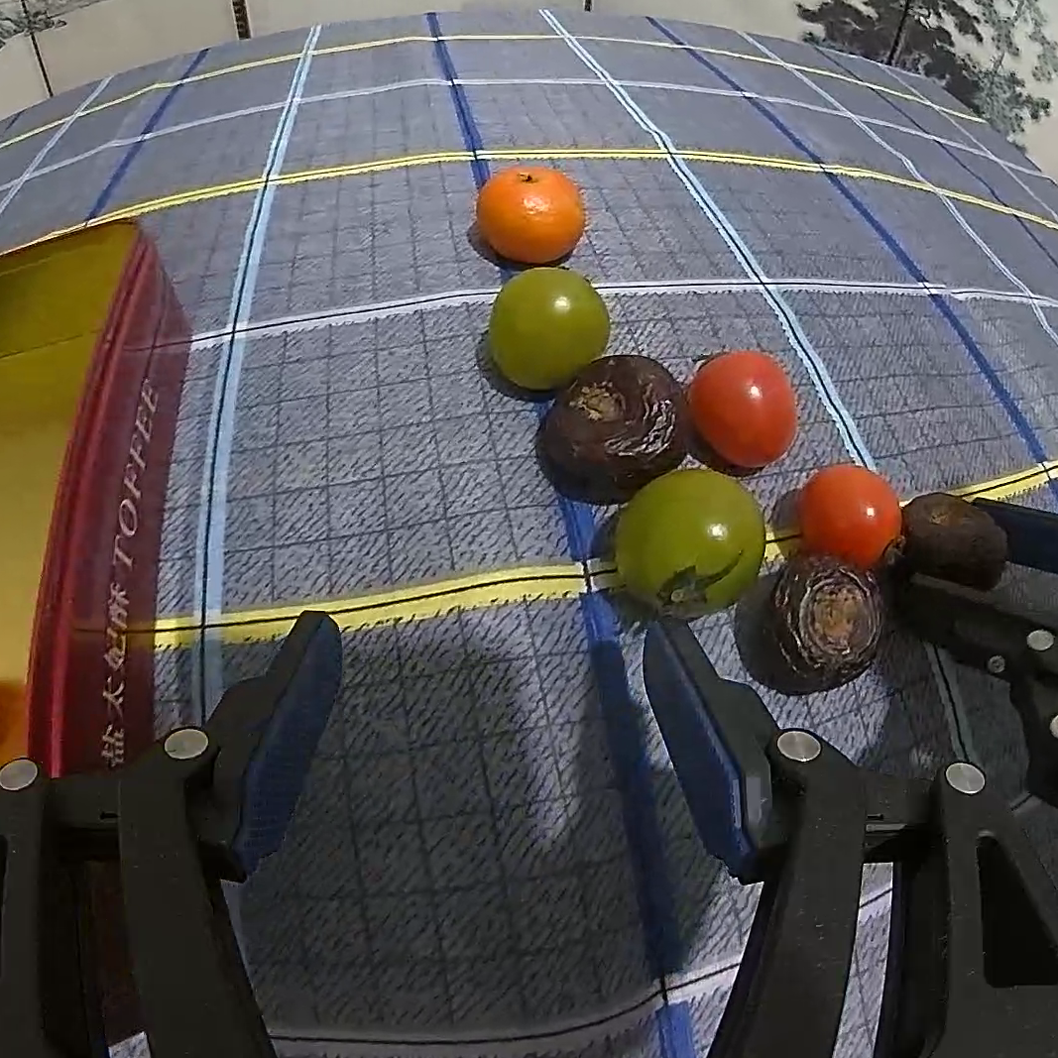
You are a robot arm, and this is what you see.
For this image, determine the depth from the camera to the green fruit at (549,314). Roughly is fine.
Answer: 0.16 metres.
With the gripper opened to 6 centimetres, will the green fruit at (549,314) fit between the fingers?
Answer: Yes.
